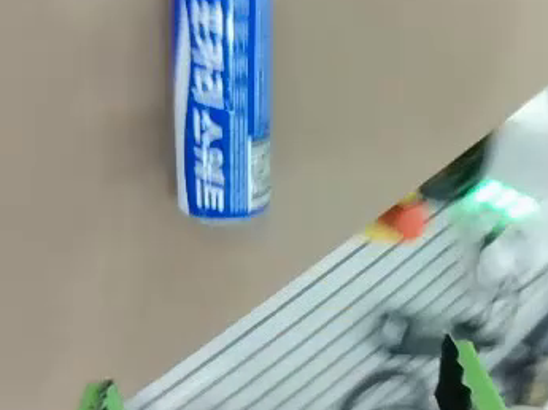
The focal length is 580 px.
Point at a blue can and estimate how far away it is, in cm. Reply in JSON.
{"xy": [221, 10], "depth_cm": 26.9}
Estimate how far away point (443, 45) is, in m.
0.41
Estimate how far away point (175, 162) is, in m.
0.33
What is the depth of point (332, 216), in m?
0.41
